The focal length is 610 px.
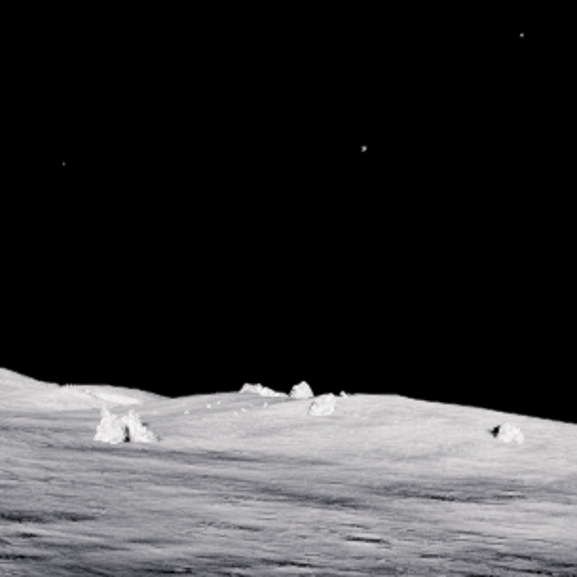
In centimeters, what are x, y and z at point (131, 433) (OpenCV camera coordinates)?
(-1519, 1506, 6075)

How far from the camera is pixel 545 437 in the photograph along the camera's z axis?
2808 inches

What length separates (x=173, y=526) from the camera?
21706 millimetres

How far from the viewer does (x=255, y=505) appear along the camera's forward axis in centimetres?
2802

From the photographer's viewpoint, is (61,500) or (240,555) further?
(61,500)

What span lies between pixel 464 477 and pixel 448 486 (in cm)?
740

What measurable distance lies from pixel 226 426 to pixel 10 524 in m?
54.7

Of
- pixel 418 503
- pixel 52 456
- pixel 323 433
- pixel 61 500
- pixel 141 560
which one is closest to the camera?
pixel 141 560

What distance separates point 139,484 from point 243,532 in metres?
12.7

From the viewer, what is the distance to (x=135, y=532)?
2017 centimetres

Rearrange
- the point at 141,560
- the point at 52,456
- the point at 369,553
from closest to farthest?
1. the point at 141,560
2. the point at 369,553
3. the point at 52,456

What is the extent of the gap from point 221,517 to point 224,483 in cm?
1188

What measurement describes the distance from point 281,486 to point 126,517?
14727mm

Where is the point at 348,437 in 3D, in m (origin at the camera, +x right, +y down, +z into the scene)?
(6.96, 17.71, 67.45)

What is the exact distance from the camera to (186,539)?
19441mm

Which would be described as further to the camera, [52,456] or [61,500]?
[52,456]

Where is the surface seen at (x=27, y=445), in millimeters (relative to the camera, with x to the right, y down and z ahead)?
(-20271, 12965, 49305)

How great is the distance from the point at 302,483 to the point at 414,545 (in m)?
18.5

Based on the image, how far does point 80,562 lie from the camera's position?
1553 centimetres

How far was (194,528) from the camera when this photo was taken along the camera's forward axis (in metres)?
21.6

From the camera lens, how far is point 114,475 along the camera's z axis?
35742 mm

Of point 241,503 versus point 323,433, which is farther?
point 323,433

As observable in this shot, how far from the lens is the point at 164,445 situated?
5965 centimetres
